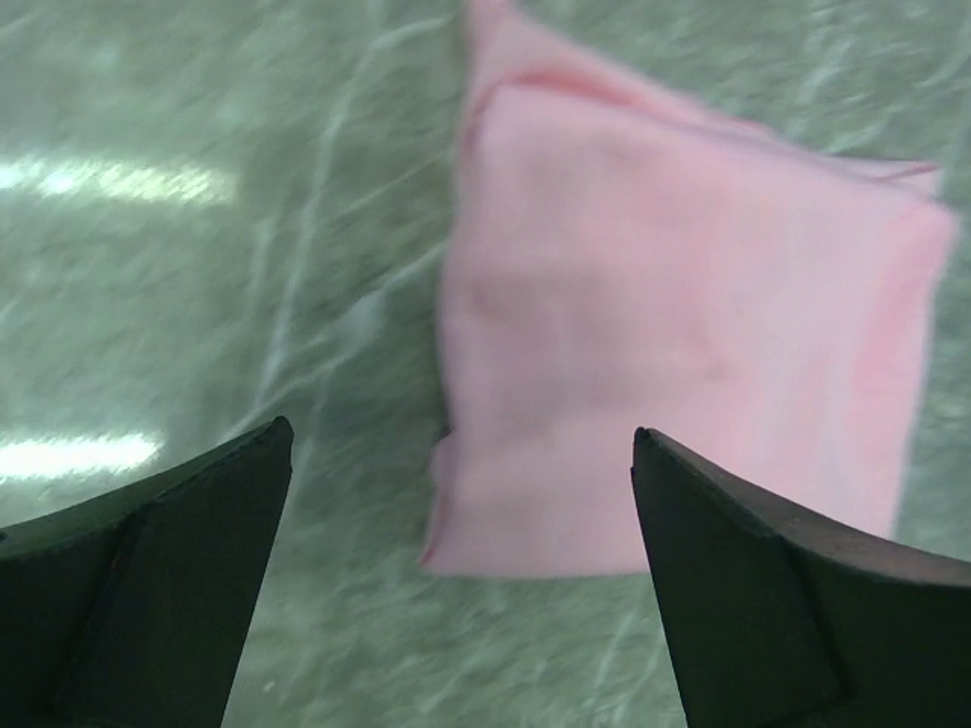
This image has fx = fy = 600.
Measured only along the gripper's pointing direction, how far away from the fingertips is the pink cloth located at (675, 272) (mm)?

Along the gripper's pointing direction, the pink cloth located at (675, 272) lies ahead of the fingertips by 97 mm.

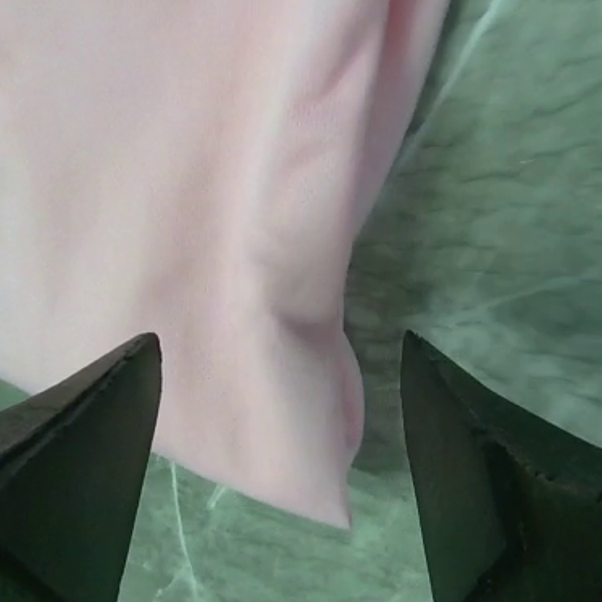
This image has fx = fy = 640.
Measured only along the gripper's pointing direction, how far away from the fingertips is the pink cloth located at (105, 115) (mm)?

Along the gripper's pointing direction, the pink cloth located at (105, 115) lies ahead of the fingertips by 67 mm.

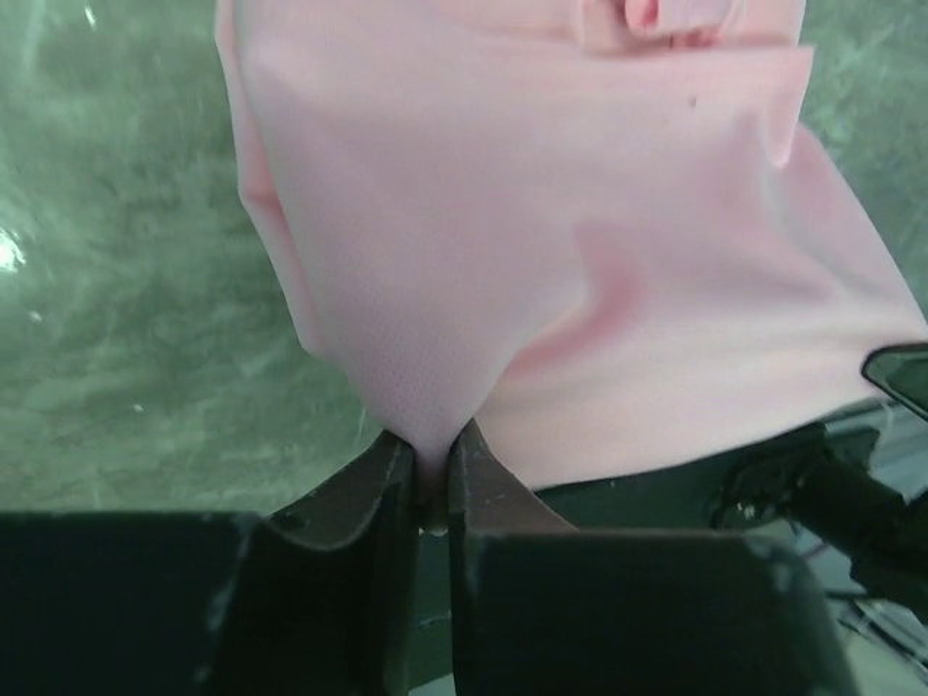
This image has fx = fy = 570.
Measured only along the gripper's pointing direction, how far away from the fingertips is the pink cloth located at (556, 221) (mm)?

Along the gripper's pointing direction, the pink cloth located at (556, 221) lies ahead of the fingertips by 93 mm.

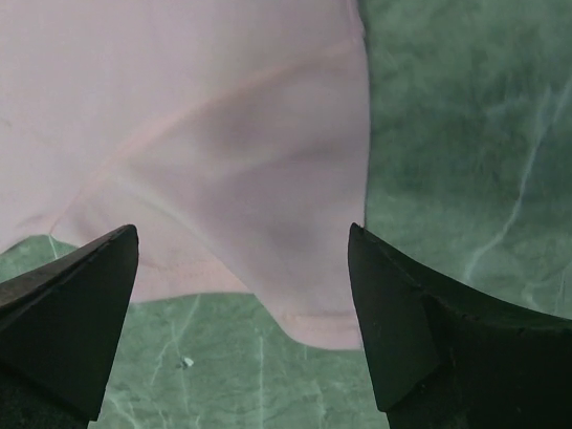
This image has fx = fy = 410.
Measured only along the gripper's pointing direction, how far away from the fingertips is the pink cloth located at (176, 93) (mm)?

Along the gripper's pointing direction, the pink cloth located at (176, 93) lies ahead of the fingertips by 61 mm.

